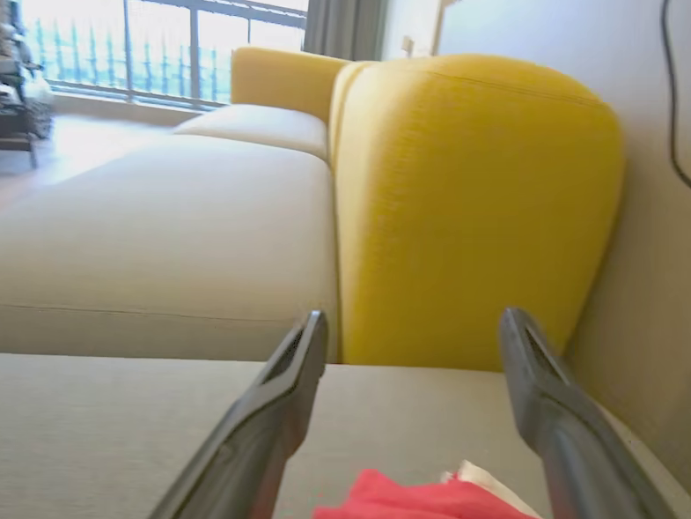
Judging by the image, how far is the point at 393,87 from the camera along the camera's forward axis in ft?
1.812

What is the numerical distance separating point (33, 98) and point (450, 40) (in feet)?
8.096

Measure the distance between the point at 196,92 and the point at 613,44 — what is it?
3512 mm

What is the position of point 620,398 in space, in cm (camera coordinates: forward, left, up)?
(46.1, -31.1, -15.9)

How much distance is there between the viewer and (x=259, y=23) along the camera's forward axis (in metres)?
3.347

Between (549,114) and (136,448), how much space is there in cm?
46.5

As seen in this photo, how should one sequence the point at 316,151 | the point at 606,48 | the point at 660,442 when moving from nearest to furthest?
the point at 660,442 → the point at 606,48 → the point at 316,151

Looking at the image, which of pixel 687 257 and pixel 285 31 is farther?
pixel 285 31

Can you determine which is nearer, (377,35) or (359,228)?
(359,228)

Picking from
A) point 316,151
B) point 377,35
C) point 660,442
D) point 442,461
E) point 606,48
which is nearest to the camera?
point 442,461

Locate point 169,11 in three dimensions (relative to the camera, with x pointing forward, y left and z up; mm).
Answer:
(3309, 1280, 1819)

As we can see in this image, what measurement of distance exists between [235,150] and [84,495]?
1.180 metres

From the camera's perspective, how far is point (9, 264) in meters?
0.610

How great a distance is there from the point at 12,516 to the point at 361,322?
1.182 ft

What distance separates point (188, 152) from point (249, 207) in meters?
0.462

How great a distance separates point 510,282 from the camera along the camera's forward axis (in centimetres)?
49.7

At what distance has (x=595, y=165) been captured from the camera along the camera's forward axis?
1.445 feet

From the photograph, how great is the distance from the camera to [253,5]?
10.834 feet

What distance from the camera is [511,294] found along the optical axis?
1.654 feet

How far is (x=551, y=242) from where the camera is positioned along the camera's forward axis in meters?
0.475

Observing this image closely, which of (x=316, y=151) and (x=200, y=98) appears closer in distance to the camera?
(x=316, y=151)

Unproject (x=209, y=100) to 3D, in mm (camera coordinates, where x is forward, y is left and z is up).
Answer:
(3558, 1058, 1244)

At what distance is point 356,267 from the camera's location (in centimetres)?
55.0
